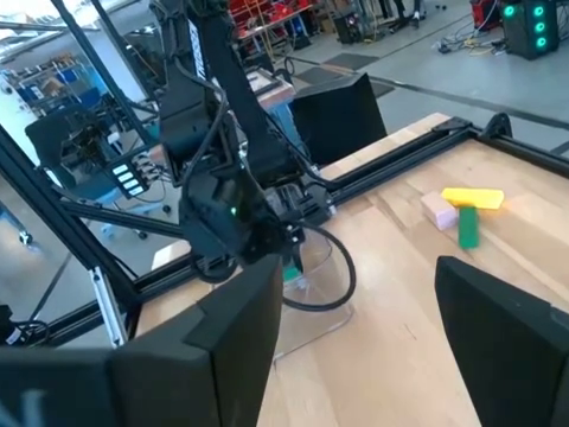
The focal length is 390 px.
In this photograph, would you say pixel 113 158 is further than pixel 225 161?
Yes

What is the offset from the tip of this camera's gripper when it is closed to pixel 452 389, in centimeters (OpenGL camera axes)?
(13.9, -15.1, -24.1)

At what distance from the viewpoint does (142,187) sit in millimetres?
1971

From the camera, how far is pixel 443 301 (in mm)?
95

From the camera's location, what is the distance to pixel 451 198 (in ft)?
1.863

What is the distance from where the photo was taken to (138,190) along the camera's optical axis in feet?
6.458

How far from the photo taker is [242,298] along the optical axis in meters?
0.079

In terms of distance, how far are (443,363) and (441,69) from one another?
4.083m

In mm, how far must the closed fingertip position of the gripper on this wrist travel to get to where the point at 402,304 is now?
389

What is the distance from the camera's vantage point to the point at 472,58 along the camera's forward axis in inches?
146.52

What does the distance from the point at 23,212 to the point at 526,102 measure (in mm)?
4727

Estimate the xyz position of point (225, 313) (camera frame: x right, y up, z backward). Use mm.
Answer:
(-11, -19, -72)

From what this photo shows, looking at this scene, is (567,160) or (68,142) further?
(68,142)

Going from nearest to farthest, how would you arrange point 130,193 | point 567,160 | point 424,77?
point 567,160 → point 130,193 → point 424,77

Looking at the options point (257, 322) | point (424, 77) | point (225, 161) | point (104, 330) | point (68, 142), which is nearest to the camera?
point (257, 322)

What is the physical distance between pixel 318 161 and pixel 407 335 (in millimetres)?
2475

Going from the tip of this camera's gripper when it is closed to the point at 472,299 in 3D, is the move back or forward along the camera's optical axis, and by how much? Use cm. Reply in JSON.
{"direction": "back", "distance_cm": 2.9}

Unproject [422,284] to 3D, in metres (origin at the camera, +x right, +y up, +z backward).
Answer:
(0.178, -0.090, -0.473)

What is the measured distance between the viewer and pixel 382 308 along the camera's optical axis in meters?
0.471

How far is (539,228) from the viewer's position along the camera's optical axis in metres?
0.461

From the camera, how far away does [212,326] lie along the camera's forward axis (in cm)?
6.7

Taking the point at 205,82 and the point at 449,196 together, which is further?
the point at 449,196

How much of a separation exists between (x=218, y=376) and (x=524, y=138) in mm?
2580

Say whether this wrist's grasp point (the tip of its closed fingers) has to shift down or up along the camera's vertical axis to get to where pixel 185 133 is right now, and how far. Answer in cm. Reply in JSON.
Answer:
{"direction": "up", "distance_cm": 10.3}

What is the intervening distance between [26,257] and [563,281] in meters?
4.452

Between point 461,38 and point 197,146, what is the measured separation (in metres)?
4.816

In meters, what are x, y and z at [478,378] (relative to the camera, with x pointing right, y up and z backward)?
(0.042, -0.035, -0.078)
